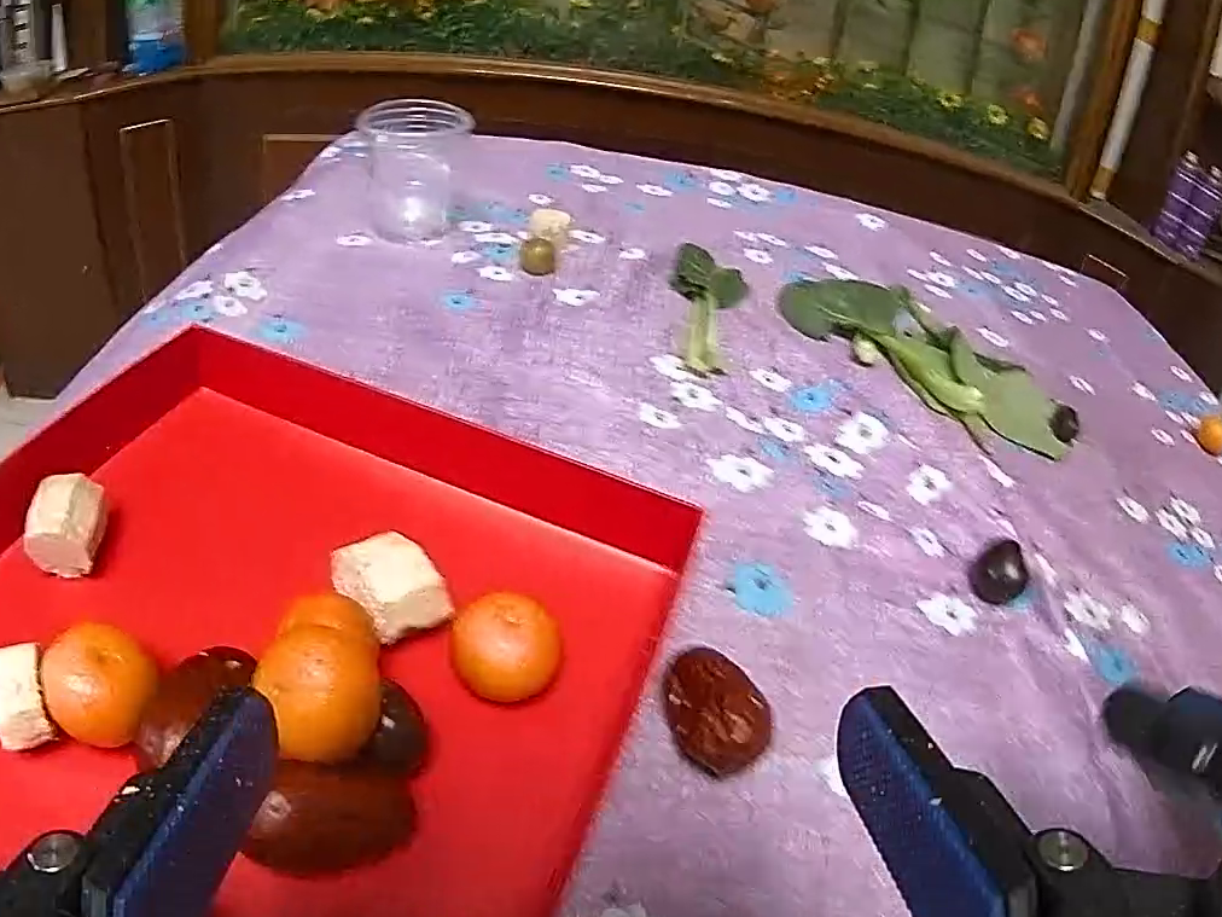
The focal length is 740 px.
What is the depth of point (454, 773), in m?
0.203
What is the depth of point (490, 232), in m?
0.509
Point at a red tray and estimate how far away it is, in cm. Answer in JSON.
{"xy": [236, 463], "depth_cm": 28.5}
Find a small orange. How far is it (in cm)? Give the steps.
Position in the image: (504, 643)
Edges: (505, 592), (505, 702)
Apparent size = 702 − 592 = 110 px
Actual size ≈ 3.3 cm
Depth = focal length × actual size ÷ apparent size = 740 × 3.3 ÷ 110 = 22.2 cm
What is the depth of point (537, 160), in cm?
64.5
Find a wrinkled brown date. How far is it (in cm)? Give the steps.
Position in the image: (719, 714)
Edges: (677, 746), (747, 676)
Apparent size = √((747 − 677)² + (746 − 676)²) = 99 px
Actual size ≈ 3.0 cm
Depth = focal length × actual size ÷ apparent size = 740 × 3.0 ÷ 99 = 22.4 cm
